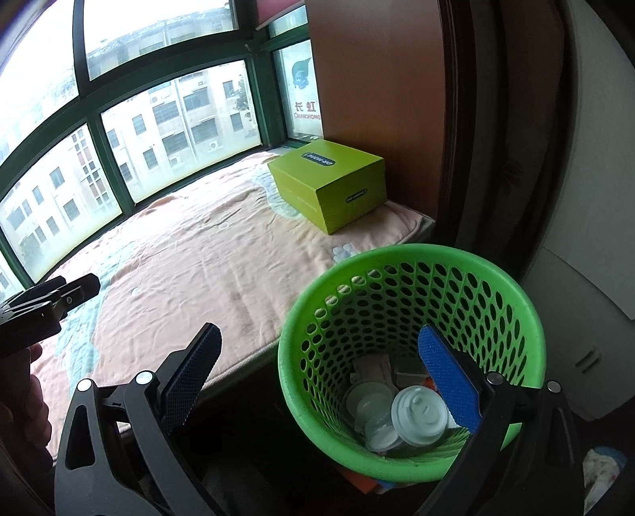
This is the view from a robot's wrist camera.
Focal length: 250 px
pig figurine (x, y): Not in the image
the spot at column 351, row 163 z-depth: 0.38 meters
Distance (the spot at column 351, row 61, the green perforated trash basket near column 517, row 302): 0.45 meters
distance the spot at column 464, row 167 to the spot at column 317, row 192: 0.26 meters
